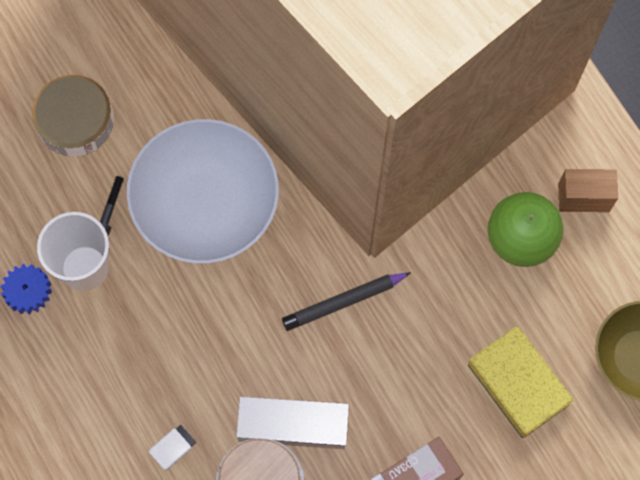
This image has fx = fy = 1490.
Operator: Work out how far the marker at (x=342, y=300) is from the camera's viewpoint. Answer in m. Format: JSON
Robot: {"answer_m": 1.57}
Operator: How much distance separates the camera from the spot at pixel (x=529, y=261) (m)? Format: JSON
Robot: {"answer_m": 1.55}
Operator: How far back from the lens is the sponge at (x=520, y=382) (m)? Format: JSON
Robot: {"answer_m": 1.53}
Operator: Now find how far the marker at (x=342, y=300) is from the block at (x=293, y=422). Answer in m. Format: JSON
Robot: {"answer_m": 0.14}
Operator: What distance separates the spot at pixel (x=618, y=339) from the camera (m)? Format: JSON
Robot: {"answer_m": 1.57}
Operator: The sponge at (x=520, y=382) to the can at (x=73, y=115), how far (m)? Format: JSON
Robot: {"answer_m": 0.55}
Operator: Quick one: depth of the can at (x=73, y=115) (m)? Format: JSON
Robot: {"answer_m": 1.61}
